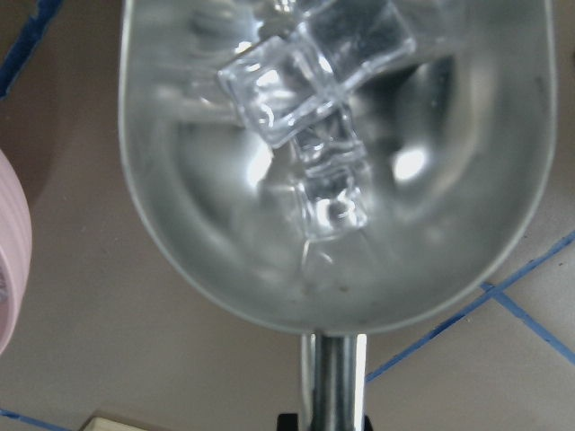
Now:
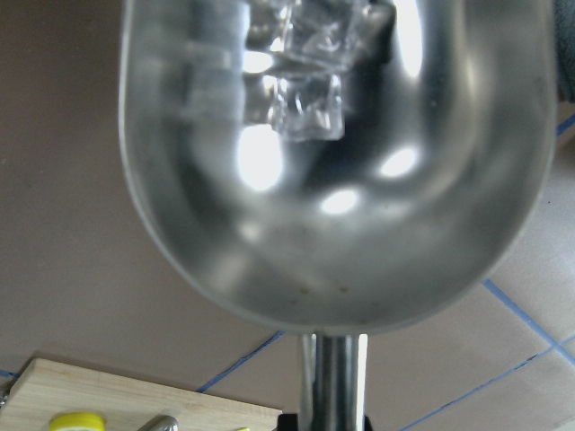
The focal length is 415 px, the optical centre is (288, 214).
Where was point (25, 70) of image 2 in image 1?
[109, 148]
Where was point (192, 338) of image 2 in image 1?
[248, 402]
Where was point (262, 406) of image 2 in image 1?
out of view
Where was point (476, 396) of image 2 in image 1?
out of view
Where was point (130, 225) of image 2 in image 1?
[194, 289]
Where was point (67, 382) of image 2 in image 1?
out of view
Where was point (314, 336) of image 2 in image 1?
on the gripper
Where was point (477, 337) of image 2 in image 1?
[554, 410]
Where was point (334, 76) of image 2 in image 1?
moved
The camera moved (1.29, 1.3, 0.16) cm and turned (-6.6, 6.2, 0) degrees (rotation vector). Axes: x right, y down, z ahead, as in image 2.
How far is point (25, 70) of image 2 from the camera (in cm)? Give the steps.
Same point in image 1: (109, 148)
Lens distortion: small
With the camera's turn undone = (109, 148) rotated by (6.6, -6.2, 0) degrees = (47, 93)
Disparity in y = 93 - 70 = 23 px
Pixels from centre = 93 - 214 = -121 px
Depth = (focal length × move down - pixels from centre × move ahead) / disparity = (415 × 1.3 - (-121) × 0.16) / 23 = (539.5 - (-19.36)) / 23 = 558.86 / 23 = 24.3 cm
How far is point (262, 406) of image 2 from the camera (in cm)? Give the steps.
Same point in image 1: out of view, so can't triangulate
Estimated depth ≈ 56.5 cm
